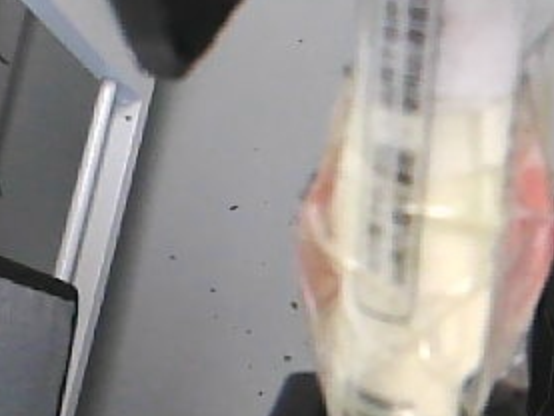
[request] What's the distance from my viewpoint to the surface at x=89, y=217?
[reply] ~66.4 cm
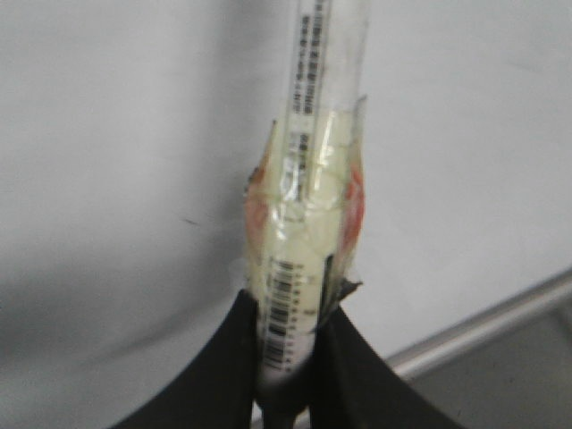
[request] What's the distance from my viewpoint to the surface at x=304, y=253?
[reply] ~8.2 cm
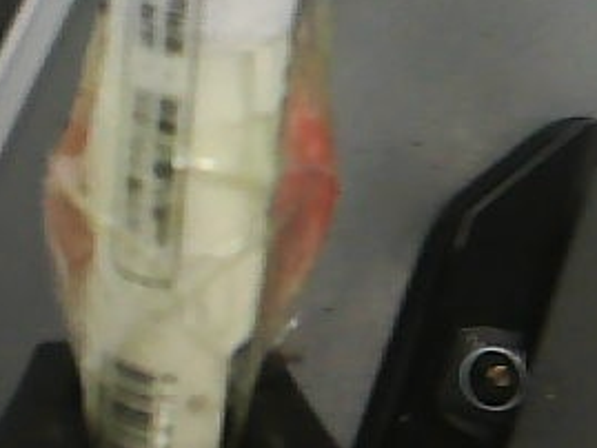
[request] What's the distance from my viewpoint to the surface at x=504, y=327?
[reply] ~91.3 cm
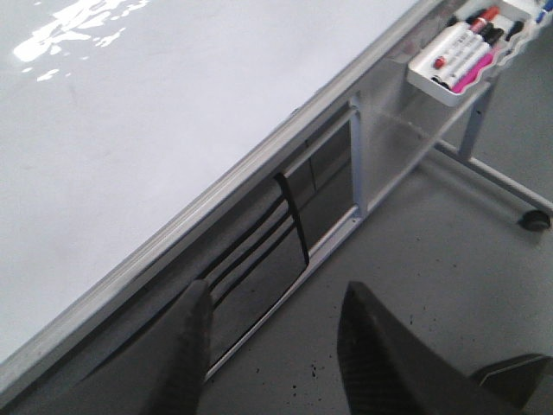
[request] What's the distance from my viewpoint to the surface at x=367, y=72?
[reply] ~44.2 cm
